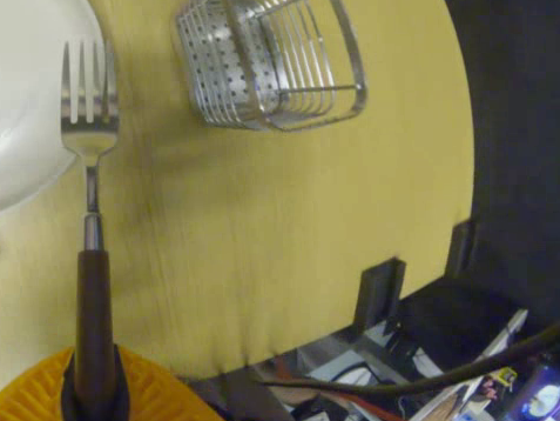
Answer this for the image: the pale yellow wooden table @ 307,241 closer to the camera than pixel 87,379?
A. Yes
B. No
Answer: B
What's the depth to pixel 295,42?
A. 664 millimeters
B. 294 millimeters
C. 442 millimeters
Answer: B
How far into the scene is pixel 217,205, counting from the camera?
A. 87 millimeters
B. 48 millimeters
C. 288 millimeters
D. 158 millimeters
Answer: C
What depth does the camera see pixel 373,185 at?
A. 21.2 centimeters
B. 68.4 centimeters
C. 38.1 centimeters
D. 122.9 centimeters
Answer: C
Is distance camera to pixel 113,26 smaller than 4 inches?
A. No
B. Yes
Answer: A
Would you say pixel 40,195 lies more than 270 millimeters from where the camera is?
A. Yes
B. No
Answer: B
